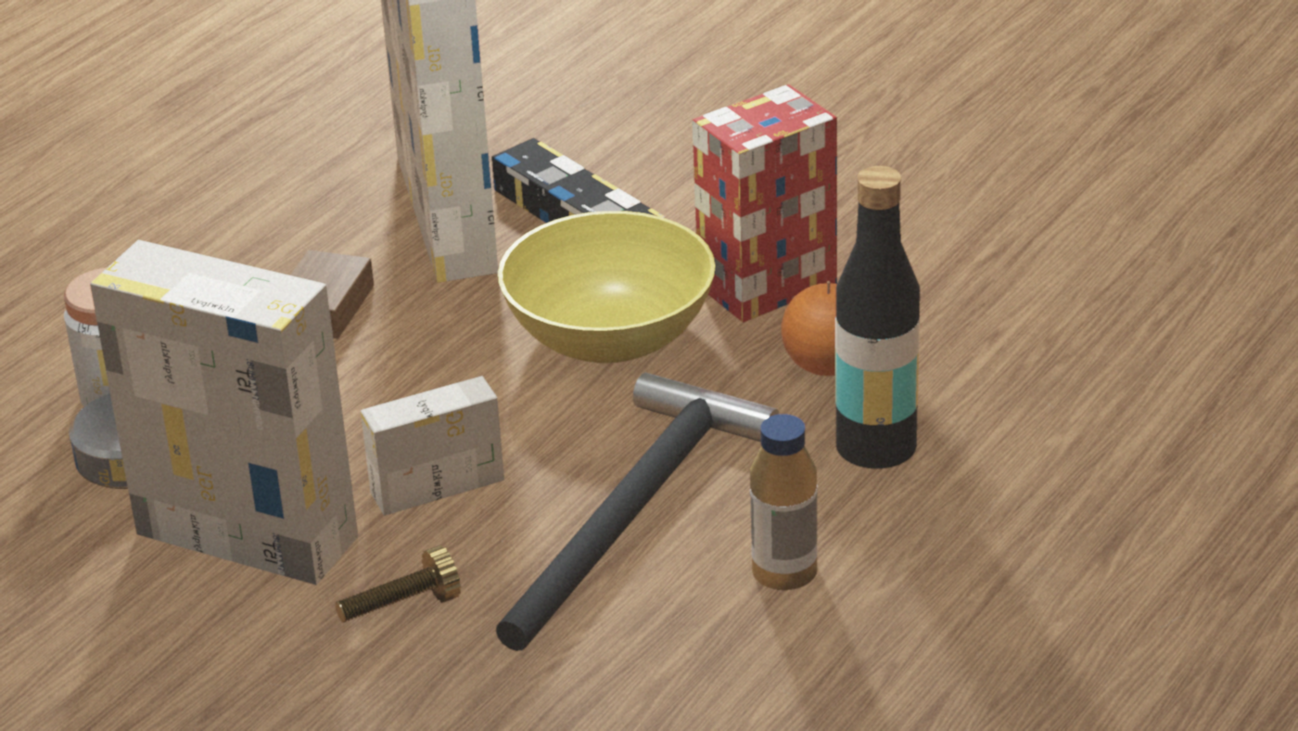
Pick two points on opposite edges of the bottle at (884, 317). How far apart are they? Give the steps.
Physical size ≈ 5.9 cm
Opposite edges: (835, 317), (919, 317)
Size in pixels = 919 - 835 = 84 px
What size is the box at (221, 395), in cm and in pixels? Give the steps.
Physical size ≈ 22.8 cm
Opposite edges: (204, 255), (243, 564)
Size in pixels = sqrt((243 - 204)^2 + (564 - 255)^2) = 311 px
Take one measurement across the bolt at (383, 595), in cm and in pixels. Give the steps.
Physical size ≈ 8.6 cm
Opposite edges: (337, 613), (455, 568)
Size in pixels = sqrt((455 - 337)^2 + (613 - 568)^2) = 126 px
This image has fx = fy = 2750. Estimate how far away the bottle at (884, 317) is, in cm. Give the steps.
Depth = focal length * physical size / size in pixels = 2750 * 5.9 / 84 = 193.2 cm
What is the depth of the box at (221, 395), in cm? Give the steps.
Depth = focal length * physical size / size in pixels = 2750 * 22.8 / 311 = 201.6 cm
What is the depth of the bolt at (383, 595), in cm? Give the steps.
Depth = focal length * physical size / size in pixels = 2750 * 8.6 / 126 = 187.7 cm
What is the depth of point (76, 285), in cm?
206.7
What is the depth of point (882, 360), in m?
1.953
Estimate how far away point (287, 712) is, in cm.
181.8
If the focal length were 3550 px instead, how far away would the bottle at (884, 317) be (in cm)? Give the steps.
Depth = focal length * physical size / size in pixels = 3550 * 5.9 / 84 = 249.3 cm
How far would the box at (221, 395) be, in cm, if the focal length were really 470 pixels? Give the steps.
Depth = focal length * physical size / size in pixels = 470 * 22.8 / 311 = 34.5 cm
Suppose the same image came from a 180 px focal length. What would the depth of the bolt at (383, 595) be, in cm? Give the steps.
Depth = focal length * physical size / size in pixels = 180 * 8.6 / 126 = 12.3 cm
